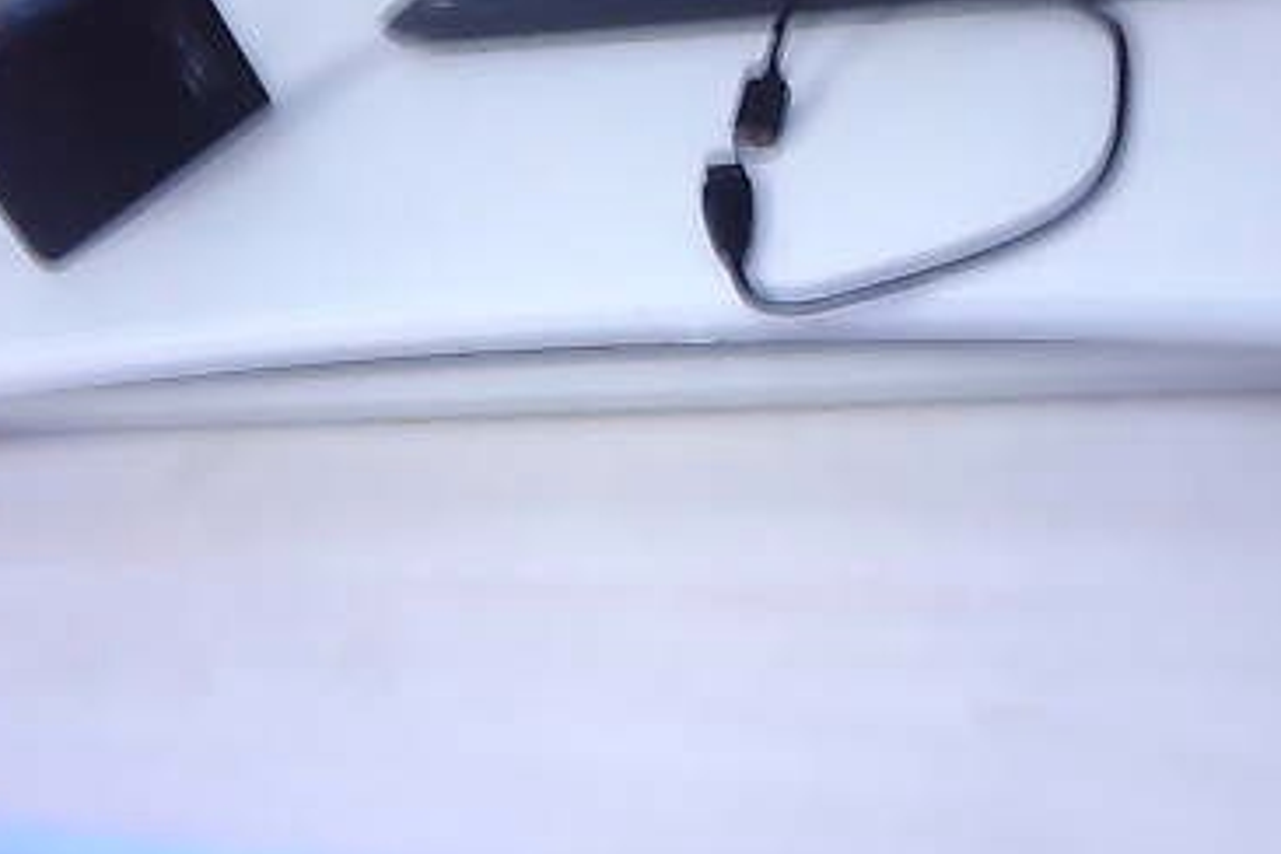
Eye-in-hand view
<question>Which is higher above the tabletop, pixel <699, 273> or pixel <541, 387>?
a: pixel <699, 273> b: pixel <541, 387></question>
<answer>a</answer>
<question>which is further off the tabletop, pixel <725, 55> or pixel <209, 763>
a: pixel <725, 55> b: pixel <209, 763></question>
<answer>a</answer>
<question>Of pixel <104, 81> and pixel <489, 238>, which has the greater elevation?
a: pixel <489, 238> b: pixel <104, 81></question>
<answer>b</answer>
